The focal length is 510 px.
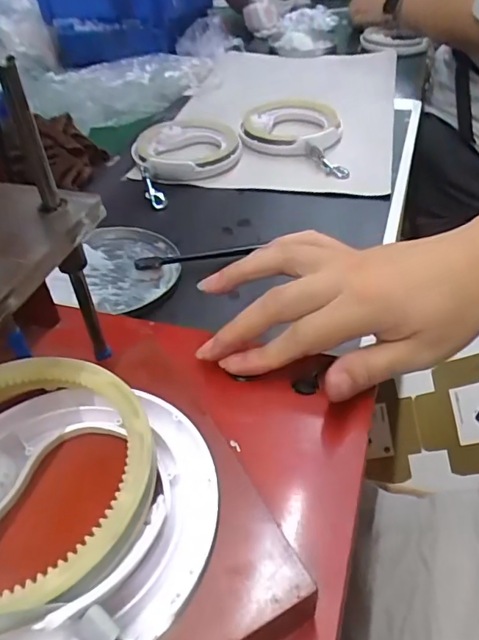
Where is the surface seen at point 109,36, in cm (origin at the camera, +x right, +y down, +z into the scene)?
(-22.6, -49.1, 88.6)

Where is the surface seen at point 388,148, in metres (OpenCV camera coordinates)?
(0.359, -0.413, 1.234)

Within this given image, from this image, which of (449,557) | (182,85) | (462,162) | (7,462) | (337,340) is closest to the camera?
(7,462)

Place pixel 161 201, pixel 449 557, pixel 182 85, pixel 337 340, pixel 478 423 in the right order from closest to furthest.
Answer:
pixel 337 340
pixel 449 557
pixel 161 201
pixel 182 85
pixel 478 423

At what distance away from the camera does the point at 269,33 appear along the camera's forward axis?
101.6cm

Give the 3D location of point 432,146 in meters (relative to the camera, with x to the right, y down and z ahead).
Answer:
(0.385, -0.346, 1.020)

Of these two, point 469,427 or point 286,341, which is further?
point 469,427

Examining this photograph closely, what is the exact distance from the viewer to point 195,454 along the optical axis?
0.782ft

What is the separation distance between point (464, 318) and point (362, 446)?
0.09 metres

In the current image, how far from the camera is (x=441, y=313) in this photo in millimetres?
284

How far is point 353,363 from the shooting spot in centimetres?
28.4

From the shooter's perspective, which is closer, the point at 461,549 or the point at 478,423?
the point at 461,549

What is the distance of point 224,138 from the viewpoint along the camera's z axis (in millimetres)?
649

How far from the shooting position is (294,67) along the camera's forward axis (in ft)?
3.11

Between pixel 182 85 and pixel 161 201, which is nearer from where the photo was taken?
pixel 161 201

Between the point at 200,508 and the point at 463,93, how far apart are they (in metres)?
1.00

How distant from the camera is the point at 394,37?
0.94m

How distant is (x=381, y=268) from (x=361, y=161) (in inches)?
39.91

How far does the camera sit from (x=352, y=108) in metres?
1.06

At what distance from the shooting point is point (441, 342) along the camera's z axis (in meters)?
0.29

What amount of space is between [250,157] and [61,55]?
555 millimetres

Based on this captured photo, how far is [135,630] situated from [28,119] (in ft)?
0.68

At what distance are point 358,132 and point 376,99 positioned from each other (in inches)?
3.45
